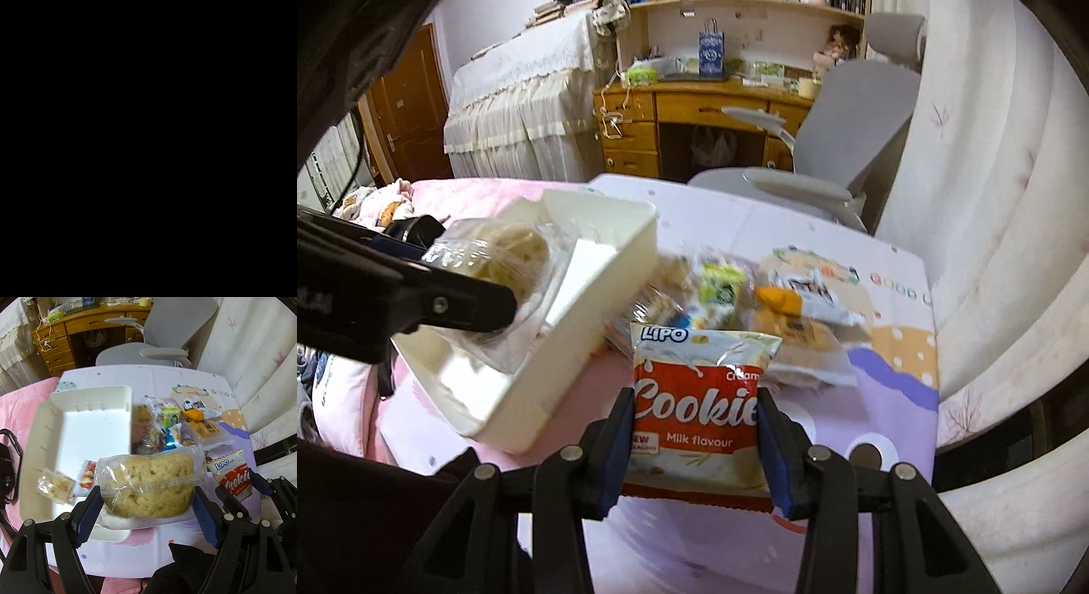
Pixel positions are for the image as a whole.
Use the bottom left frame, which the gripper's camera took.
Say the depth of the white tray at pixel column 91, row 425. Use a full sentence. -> The camera sees the white tray at pixel column 91, row 425 at a depth of 13.8 inches.
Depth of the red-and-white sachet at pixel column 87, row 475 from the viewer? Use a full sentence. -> The camera sees the red-and-white sachet at pixel column 87, row 475 at a depth of 9.9 inches.
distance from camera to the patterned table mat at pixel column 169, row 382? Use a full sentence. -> From where the picture was taken, the patterned table mat at pixel column 169, row 382 is about 17.2 inches away.
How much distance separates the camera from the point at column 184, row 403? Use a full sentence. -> From the lens, the point at column 184, row 403 is about 16.0 inches away.
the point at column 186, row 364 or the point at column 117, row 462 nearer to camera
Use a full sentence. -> Measured from the camera, the closer of the point at column 186, row 364 and the point at column 117, row 462 is the point at column 117, row 462.
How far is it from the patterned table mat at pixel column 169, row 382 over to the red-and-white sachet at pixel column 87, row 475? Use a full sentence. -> The estimated distance from the red-and-white sachet at pixel column 87, row 475 to the patterned table mat at pixel column 169, row 382 is 15.0 inches.
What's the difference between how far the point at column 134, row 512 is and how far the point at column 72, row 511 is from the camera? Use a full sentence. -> From the viewpoint, the point at column 134, row 512 is farther than the point at column 72, row 511 by approximately 0.9 inches.
